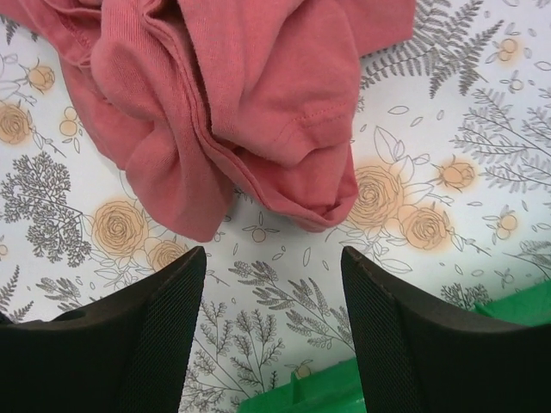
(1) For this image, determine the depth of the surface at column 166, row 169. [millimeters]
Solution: About 155 millimeters.
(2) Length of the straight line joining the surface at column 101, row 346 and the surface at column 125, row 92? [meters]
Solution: Looks like 0.094 meters.
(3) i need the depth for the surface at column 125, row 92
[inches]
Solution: Around 4.8 inches.
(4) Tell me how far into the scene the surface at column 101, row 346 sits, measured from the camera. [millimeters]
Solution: The surface at column 101, row 346 sits about 61 millimeters away.
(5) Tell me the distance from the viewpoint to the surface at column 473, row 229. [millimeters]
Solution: 215 millimeters from the camera.
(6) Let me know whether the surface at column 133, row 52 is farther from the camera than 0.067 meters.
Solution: yes
